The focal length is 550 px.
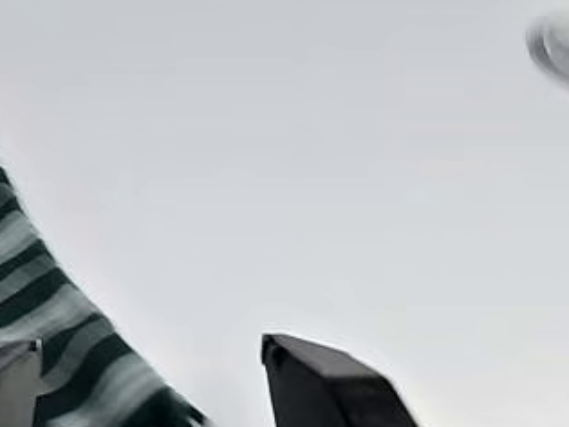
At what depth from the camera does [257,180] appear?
232 millimetres

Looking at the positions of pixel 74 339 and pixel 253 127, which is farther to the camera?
pixel 253 127

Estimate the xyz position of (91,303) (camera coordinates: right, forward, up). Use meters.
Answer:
(-0.066, 0.179, -0.030)

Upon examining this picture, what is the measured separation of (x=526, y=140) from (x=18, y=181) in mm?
216

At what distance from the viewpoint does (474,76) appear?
11.34 inches

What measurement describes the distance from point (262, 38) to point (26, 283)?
171mm

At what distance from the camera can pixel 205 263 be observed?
0.20m

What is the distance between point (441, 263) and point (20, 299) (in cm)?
15.4

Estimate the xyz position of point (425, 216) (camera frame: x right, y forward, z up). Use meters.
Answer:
(0.054, 0.232, -0.002)

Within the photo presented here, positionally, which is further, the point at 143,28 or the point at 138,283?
the point at 143,28

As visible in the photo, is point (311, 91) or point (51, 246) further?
point (311, 91)

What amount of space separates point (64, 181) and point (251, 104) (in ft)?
0.30

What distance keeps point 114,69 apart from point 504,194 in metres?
0.18

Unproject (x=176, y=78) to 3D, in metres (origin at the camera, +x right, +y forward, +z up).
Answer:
(-0.051, 0.261, 0.063)

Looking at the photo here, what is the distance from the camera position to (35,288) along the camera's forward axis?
0.587ft

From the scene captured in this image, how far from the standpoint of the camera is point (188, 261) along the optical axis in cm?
20.1

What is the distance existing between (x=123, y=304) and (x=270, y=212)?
0.230ft

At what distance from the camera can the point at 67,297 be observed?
0.18m

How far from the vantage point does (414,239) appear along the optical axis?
22.4cm

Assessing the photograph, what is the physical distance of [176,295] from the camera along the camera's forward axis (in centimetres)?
19.0

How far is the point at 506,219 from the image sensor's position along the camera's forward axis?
23.7 cm
